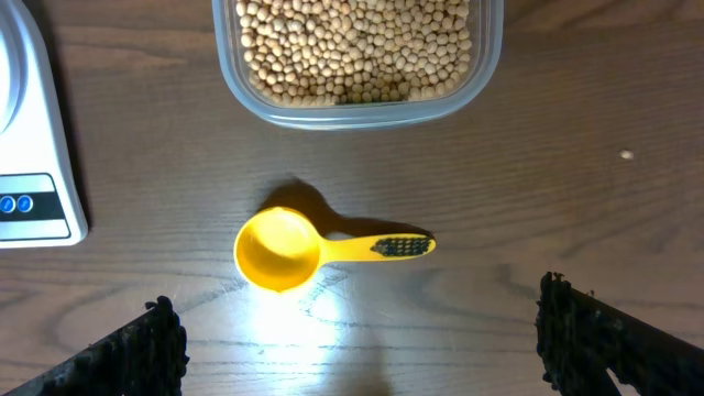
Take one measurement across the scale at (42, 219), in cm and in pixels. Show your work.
Real size ≈ 15.6 cm
Edges: (43, 245), (44, 44)
Size in the image = √((44 − 43)² + (245 − 44)²) = 201 px
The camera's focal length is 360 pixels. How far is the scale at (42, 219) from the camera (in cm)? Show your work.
Distance = focal length × real size / size in the image = 360 × 15.6 / 201 = 27.9 cm
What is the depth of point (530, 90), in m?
0.270
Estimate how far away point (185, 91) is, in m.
0.277
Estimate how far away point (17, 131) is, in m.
0.263
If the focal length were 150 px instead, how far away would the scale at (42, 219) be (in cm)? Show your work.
Distance = focal length × real size / size in the image = 150 × 15.6 / 201 = 11.6 cm
